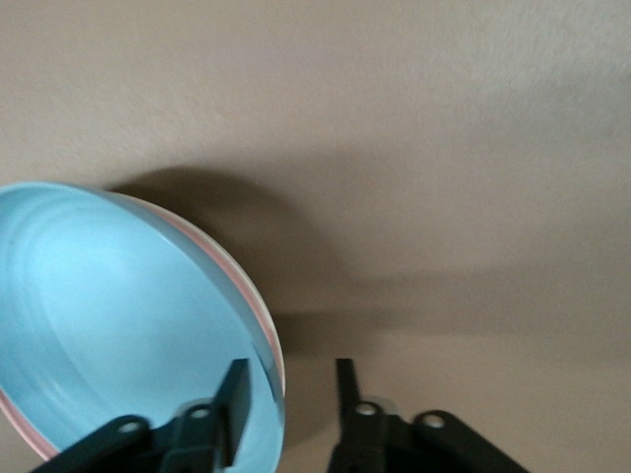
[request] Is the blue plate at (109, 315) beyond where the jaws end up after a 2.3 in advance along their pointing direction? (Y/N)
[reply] N
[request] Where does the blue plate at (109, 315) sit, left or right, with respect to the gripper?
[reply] left
